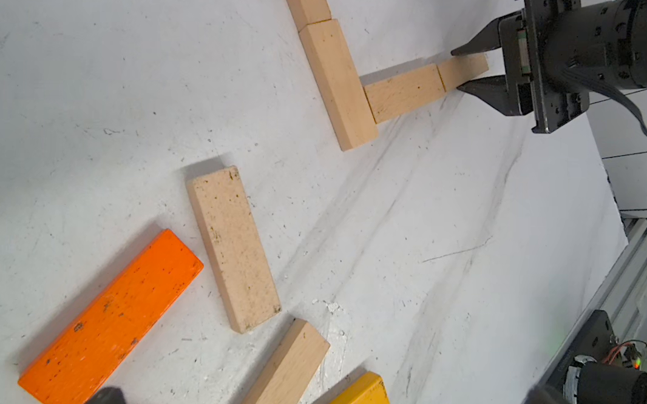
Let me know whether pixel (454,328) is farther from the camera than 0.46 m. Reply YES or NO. NO
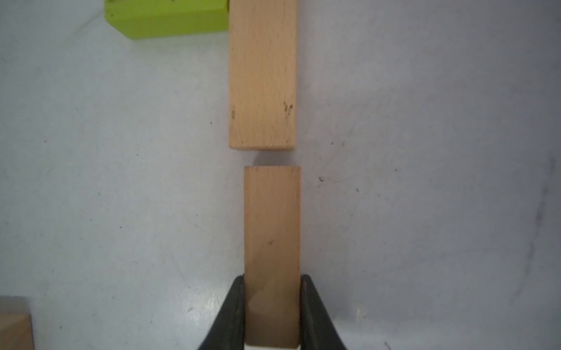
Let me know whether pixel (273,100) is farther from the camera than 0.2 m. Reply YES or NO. NO
